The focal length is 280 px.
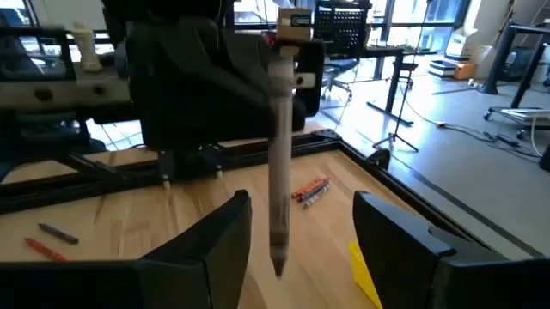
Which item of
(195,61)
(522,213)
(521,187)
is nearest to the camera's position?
(195,61)

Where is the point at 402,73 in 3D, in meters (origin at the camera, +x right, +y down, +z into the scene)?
(1.553, -1.036, 3.533)

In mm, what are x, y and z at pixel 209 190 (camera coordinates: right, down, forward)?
(-141, 72, 552)

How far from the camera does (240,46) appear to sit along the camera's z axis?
0.478ft

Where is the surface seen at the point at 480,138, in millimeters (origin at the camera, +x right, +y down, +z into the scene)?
(2039, -164, 2814)

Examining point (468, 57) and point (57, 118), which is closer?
point (57, 118)

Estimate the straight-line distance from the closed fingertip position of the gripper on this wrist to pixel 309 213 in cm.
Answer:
40.5

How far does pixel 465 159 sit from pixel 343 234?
98.41 inches

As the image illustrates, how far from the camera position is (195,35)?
0.134 m

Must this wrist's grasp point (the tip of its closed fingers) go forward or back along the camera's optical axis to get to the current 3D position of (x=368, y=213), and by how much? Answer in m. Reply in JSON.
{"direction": "back", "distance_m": 0.018}

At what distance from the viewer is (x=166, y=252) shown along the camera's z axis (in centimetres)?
6.0

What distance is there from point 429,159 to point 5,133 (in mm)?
2711

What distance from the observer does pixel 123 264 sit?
3.5 centimetres

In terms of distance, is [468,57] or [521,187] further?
[468,57]

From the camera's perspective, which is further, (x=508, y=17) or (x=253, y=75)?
(x=508, y=17)

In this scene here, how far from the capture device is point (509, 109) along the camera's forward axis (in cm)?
310.8

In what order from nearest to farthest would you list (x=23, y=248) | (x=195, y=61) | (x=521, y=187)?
(x=195, y=61)
(x=23, y=248)
(x=521, y=187)

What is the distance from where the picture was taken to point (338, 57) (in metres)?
2.360

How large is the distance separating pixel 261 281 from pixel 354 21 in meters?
2.304

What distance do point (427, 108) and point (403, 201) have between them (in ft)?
11.405

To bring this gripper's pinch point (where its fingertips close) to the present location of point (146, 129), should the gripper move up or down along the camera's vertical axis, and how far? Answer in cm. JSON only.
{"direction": "up", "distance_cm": 3.1}

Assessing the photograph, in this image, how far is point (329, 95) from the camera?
3811 millimetres

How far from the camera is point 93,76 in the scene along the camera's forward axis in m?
0.131

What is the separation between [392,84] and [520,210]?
1.847 meters

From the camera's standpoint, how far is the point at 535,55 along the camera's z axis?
113.20 inches

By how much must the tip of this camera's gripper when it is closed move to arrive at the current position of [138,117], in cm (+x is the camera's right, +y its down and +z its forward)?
(-7.9, -3.7, 2.4)
